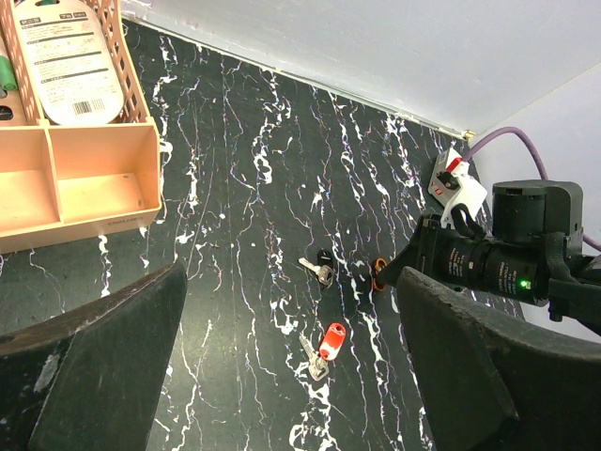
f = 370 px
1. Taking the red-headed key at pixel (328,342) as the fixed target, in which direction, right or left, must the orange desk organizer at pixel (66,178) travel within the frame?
Right.
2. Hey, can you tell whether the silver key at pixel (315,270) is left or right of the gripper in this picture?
Right.
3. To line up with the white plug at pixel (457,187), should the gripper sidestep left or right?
Right.
